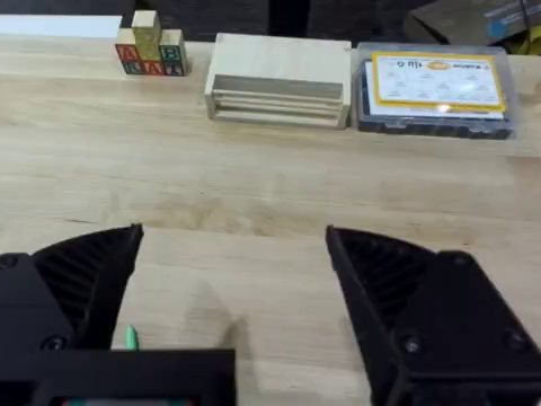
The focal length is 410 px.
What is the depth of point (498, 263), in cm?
46.1
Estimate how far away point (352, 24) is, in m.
1.850
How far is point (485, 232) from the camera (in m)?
0.478
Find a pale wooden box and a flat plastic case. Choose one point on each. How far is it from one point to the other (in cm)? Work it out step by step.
Pale wooden box: pixel (282, 78), depth: about 53.5 cm
Flat plastic case: pixel (440, 84), depth: about 53.6 cm
Offset in the image plane: about 20.6 cm
Depth offset = 53.6 - 53.5 = 0.1 cm
Total distance = sqrt(offset in the image plane^2 + depth offset^2) = sqrt(20.6^2 + 0.1^2) = 20.6 cm
